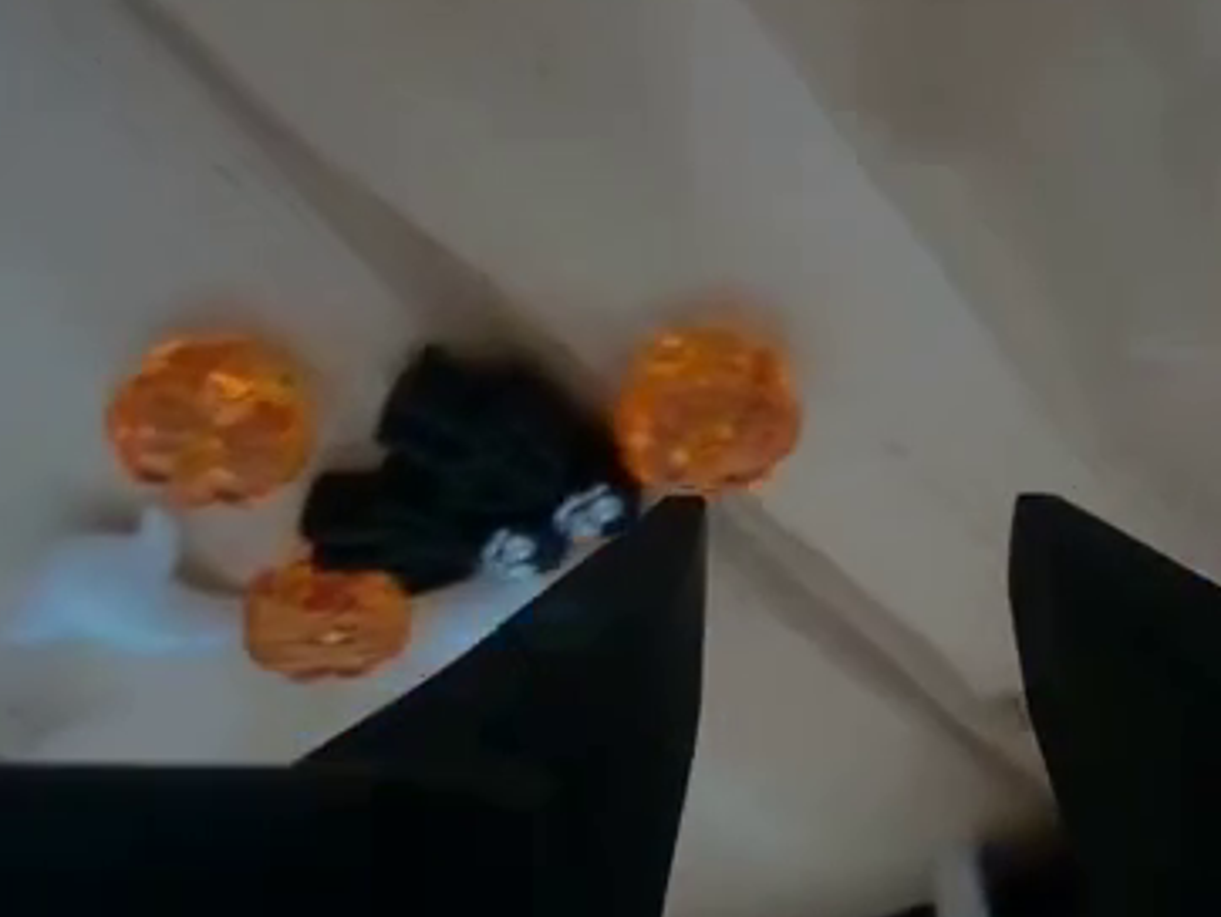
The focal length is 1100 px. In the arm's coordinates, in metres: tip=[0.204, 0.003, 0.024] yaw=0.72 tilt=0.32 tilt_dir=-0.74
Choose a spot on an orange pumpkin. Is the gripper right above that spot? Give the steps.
Orange pumpkin: pixel (703, 409)
Where the gripper would land: (838, 332)
Error right in the picture ≈ -0.017 m
Error up in the picture ≈ -0.007 m
Picture right, in the arm's axes = (cos(yaw), sin(yaw)) = (cos(0.72), sin(0.72)) = (0.752, 0.659)
Picture up, in the arm's axes = (-sin(yaw), cos(yaw)) = (-0.659, 0.752)
Move = error right × picture right + error up × picture up = -0.017 × (0.752, 0.659) + (-0.007) × (-0.659, 0.752) = (-0.008, -0.016) m
Goal = tip + move = (0.204, 0.003) + (-0.008, -0.016) = (0.196, -0.013) m
Distance to move = √((-0.008)² + (-0.016)²) = 0.018 m
Lined up (within 0.02 m)? 0.018 < 0.02, so yes
